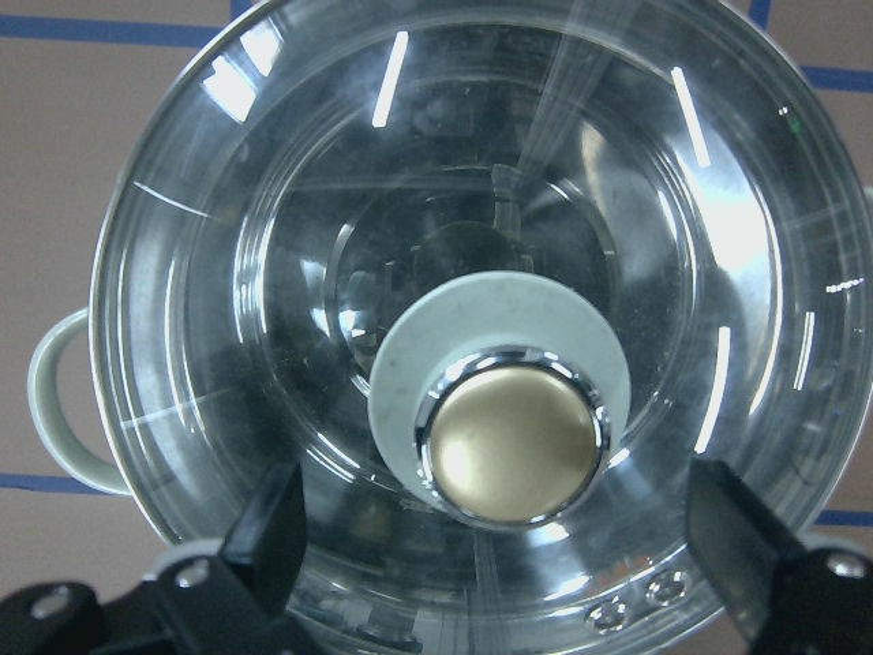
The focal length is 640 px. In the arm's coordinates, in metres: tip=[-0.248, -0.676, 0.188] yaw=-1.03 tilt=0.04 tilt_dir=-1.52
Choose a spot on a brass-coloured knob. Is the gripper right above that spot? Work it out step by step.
Brass-coloured knob: pixel (512, 444)
Going straight down, the gripper lands at: (493, 480)
Offset right in the image ≈ 0.003 m
Offset up in the image ≈ 0.016 m
Image right, in the arm's axes = (cos(yaw), sin(yaw)) = (cos(-1.03), sin(-1.03)) = (0.515, -0.857)
Image up, in the arm's axes = (-sin(yaw), cos(yaw)) = (0.857, 0.515)
Move = offset right × image right + offset up × image up = 0.003 × (0.515, -0.857) + 0.016 × (0.857, 0.515) = (0.015, 0.006) m
New position = tip + move = (-0.248, -0.676) + (0.015, 0.006) = (-0.233, -0.670) m
Length of the move = √(0.015² + 0.006²) = 0.016 m
Lined up (within 0.02 m)? 0.016 < 0.02, so yes
